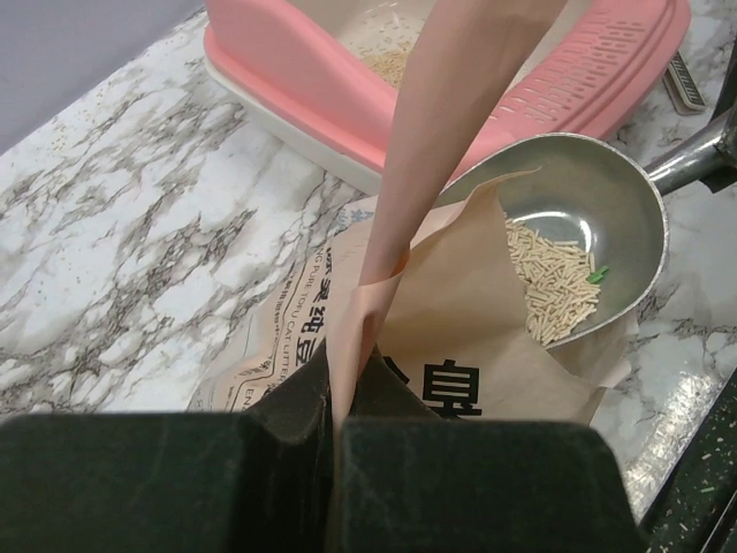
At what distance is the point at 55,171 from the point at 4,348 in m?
0.210

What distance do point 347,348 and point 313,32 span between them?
27.4 centimetres

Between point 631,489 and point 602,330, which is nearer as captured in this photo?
point 602,330

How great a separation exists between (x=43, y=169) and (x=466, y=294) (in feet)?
1.829

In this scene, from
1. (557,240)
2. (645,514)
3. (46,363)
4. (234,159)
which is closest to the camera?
(557,240)

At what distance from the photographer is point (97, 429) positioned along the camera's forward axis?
0.110 feet

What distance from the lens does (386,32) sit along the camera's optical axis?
1.659ft

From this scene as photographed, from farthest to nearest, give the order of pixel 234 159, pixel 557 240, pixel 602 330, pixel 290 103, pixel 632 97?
1. pixel 234 159
2. pixel 290 103
3. pixel 632 97
4. pixel 557 240
5. pixel 602 330

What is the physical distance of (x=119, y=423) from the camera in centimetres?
3.4

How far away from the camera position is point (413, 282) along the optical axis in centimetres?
13.2

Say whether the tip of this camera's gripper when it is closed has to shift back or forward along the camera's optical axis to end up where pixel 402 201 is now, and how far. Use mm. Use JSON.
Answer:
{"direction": "back", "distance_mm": 69}

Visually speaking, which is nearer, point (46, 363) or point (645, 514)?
point (645, 514)

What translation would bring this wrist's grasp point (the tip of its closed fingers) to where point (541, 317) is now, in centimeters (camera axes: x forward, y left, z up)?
(3.7, -7.7, 0.4)

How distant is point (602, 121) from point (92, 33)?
1.904 ft

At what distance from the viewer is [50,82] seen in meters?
0.535

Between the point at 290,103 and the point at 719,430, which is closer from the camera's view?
the point at 719,430

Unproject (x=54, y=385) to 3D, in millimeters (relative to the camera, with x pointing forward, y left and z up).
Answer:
(375, 266, -87)

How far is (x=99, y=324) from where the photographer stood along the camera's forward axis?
39.5 cm

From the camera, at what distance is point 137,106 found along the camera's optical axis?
1.730 feet

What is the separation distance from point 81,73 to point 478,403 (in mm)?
638

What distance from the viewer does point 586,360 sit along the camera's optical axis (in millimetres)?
171

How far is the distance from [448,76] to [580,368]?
0.138 metres

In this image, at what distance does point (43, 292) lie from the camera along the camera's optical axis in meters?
0.422

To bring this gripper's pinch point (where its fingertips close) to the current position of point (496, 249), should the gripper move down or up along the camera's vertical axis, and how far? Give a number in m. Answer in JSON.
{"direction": "up", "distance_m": 0.029}

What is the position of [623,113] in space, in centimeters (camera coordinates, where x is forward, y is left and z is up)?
(29.3, -16.5, 11.1)

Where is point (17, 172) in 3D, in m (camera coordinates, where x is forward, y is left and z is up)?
(0.509, 0.404, 0.125)

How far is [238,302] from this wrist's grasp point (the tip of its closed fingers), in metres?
0.255
